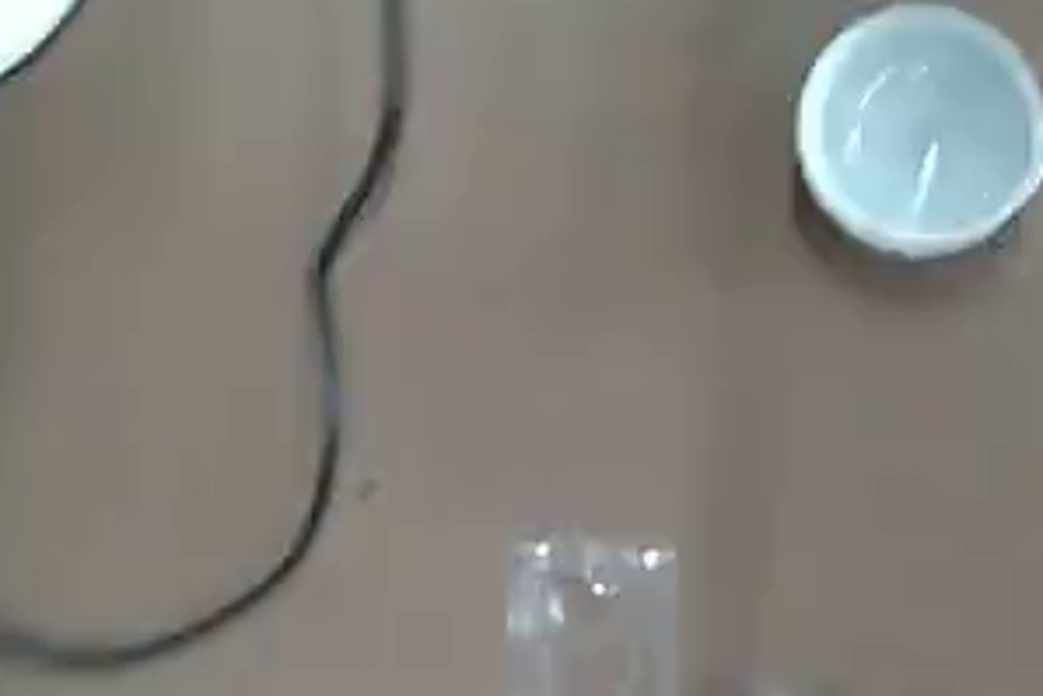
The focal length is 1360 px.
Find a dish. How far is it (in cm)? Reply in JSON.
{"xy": [925, 127], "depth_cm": 37.0}
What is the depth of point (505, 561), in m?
0.382
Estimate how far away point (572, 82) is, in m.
0.383
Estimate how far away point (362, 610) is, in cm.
37.9
